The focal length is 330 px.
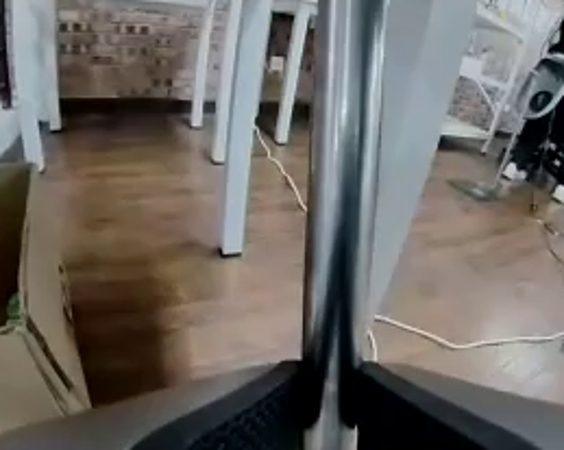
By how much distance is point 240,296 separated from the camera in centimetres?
73.1

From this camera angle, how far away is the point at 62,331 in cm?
40.8

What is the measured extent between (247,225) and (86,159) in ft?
2.384

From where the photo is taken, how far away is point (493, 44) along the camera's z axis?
224.4cm

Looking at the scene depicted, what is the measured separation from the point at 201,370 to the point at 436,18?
606mm

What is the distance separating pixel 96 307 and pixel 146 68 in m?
1.479

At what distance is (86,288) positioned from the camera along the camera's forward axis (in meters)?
0.680

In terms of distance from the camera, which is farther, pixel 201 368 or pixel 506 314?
pixel 506 314

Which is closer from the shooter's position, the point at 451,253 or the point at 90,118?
the point at 451,253

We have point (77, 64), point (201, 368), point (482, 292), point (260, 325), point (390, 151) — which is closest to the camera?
point (390, 151)

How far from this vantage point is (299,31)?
53.13 inches

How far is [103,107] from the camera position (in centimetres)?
166.6

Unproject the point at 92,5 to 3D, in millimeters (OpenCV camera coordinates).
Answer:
(-985, -1087, 1374)

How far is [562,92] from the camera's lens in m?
1.473

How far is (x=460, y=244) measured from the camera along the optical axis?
41.33 inches

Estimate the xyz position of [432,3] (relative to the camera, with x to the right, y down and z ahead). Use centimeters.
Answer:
(9.8, -15.1, 18.0)

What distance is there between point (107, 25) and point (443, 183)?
6.258 ft
